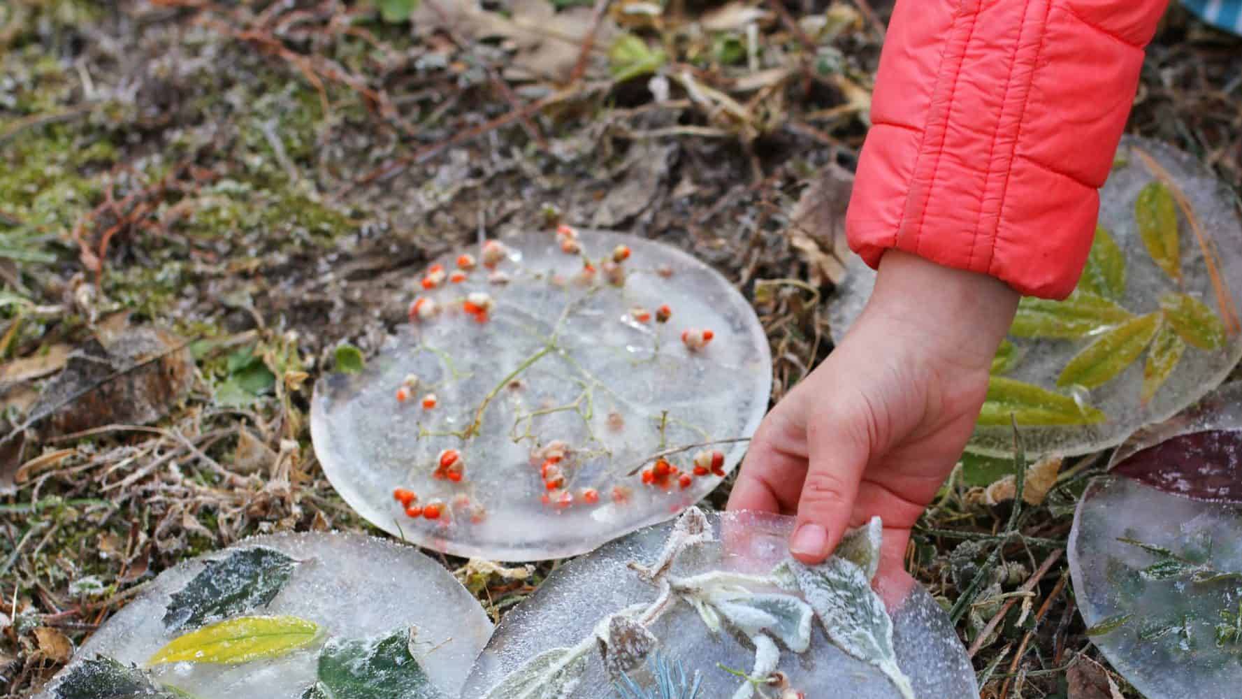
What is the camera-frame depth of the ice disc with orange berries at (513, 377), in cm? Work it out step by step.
Edge pixels: (311, 400), (770, 400)
Actual size across the view ≈ 18.2 cm
Size in pixels = 770 − 311 = 459 px
Focal length ≈ 2400 px
Depth = focal length × actual size ÷ size in pixels = 2400 × 18.2 ÷ 459 = 95.2 cm
